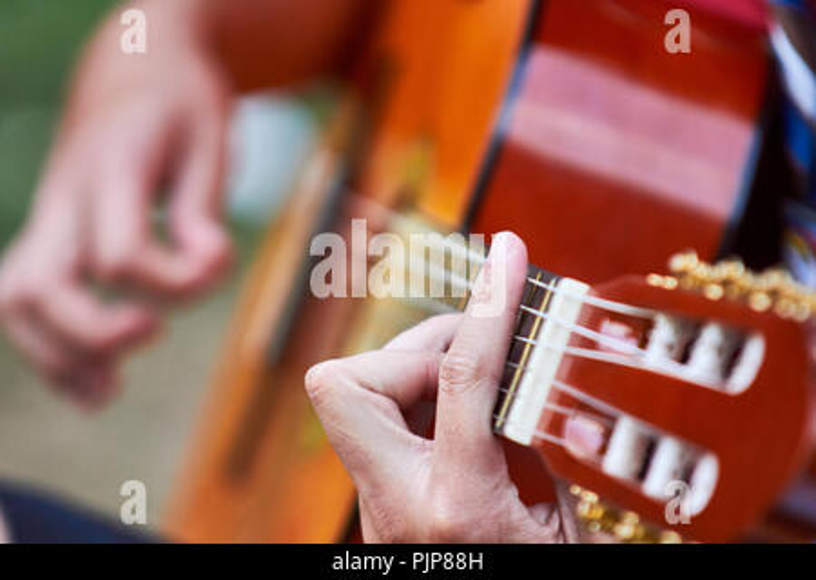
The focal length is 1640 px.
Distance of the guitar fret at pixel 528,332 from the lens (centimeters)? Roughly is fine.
51 centimeters.
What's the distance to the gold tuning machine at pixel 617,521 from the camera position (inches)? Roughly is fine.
20 inches.
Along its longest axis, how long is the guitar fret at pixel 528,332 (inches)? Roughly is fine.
2 inches.
